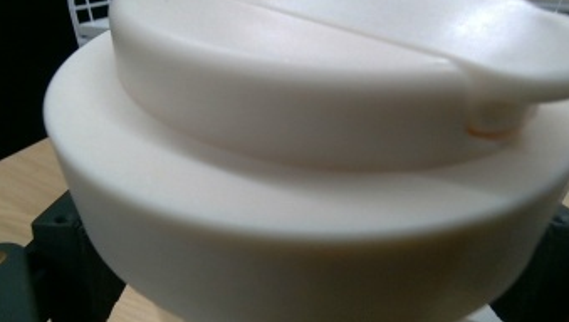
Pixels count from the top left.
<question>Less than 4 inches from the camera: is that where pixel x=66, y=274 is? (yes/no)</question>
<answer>Yes.</answer>
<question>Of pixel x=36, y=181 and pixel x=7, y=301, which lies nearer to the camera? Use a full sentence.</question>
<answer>Between pixel x=7, y=301 and pixel x=36, y=181, the nearer to the camera turns out to be pixel x=7, y=301.</answer>
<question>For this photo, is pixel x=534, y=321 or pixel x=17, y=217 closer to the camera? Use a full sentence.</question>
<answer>Out of pixel x=534, y=321 and pixel x=17, y=217, closest to the camera is pixel x=534, y=321.</answer>
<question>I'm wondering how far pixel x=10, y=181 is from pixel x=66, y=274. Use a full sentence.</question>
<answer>The direct distance between pixel x=66, y=274 and pixel x=10, y=181 works out to 18.9 inches.</answer>
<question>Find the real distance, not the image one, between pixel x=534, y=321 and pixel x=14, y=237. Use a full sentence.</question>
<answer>The estimated distance from pixel x=14, y=237 to pixel x=534, y=321 is 17.2 inches.</answer>
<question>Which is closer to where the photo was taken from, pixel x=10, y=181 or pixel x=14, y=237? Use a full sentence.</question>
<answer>Between pixel x=14, y=237 and pixel x=10, y=181, the nearer to the camera turns out to be pixel x=14, y=237.</answer>
